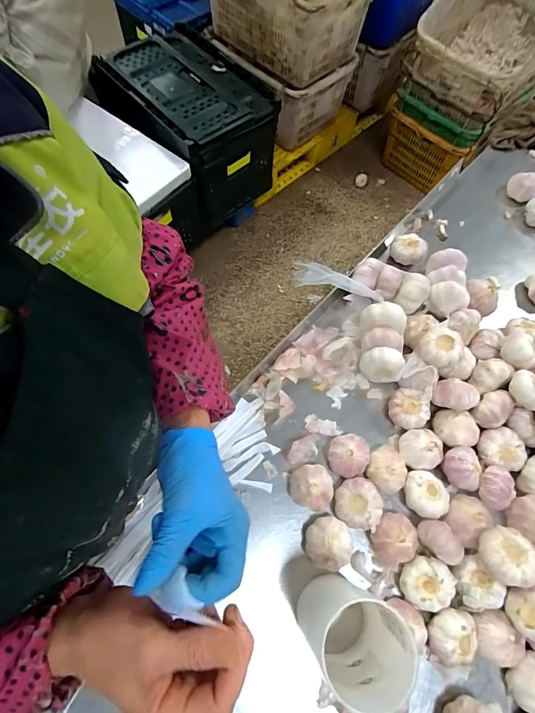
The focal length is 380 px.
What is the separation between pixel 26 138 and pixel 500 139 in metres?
0.96

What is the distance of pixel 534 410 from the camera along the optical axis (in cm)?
51.4

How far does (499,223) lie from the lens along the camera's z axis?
0.73 metres

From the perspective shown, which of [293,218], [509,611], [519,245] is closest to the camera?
[509,611]

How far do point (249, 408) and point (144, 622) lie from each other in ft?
1.03

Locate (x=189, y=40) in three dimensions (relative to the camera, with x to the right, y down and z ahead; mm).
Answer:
(-295, -1194, 1422)

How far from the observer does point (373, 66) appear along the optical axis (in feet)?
5.46

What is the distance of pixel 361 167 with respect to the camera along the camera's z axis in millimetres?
1921

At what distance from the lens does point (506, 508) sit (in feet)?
1.63

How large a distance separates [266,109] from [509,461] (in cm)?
130.3

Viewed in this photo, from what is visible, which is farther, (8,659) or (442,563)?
(442,563)

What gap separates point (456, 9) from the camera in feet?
4.87

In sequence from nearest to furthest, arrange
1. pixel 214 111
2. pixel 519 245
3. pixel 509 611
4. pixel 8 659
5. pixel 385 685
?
pixel 8 659 → pixel 385 685 → pixel 509 611 → pixel 519 245 → pixel 214 111

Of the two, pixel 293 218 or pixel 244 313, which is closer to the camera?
pixel 244 313

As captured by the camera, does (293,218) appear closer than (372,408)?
No

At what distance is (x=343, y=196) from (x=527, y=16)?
3.096ft

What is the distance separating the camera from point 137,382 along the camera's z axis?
30.1 cm

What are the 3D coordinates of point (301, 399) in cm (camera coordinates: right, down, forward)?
(5.0, 6.4, 56.0)

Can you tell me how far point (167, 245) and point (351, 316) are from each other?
346 millimetres

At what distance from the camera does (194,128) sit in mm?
1229

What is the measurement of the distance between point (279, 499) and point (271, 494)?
13mm

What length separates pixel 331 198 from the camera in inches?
73.42

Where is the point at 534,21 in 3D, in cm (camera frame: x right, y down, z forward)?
(106.8, -134.0, 150.1)
